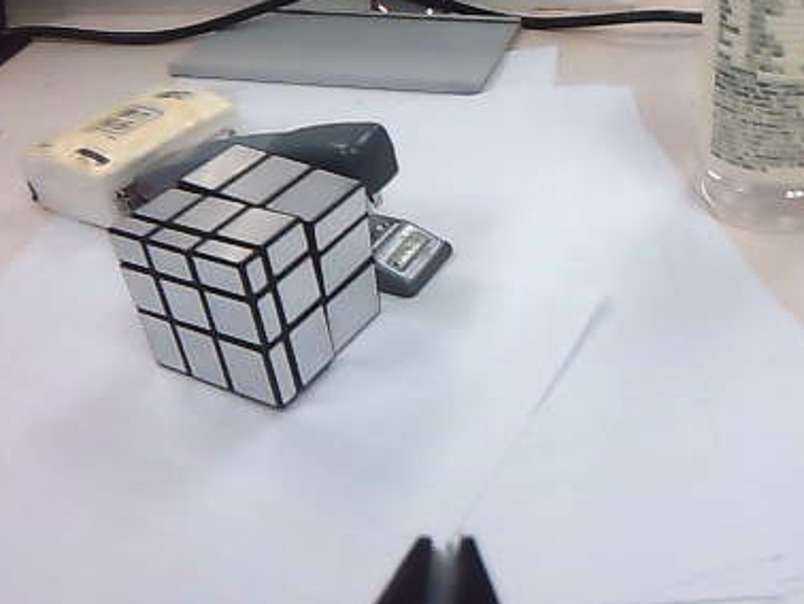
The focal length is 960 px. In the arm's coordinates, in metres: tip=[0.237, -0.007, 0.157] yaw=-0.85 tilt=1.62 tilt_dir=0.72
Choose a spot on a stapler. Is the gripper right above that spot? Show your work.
Stapler: pixel (320, 160)
Spot straight below the gripper: below the picture
Gap right in the picture ≈ -0.075 m
Gap up in the picture ≈ 0.235 m
Picture right, in the arm's axes = (cos(yaw), sin(yaw)) = (cos(-0.85), sin(-0.85)) = (0.660, -0.751)
Picture up, in the arm's axes = (-sin(yaw), cos(yaw)) = (0.751, 0.660)
Move = gap right * picture right + gap up * picture up = -0.075 * (0.660, -0.751) + 0.235 * (0.751, 0.660) = (0.127, 0.211) m
Goal = tip + move = (0.237, -0.007) + (0.127, 0.211) = (0.364, 0.204) m
Distance to move = sqrt(0.127^2 + 0.211^2) = 0.246 m
Lined up (within 0.02 m)? 0.246 >= 0.02, so no
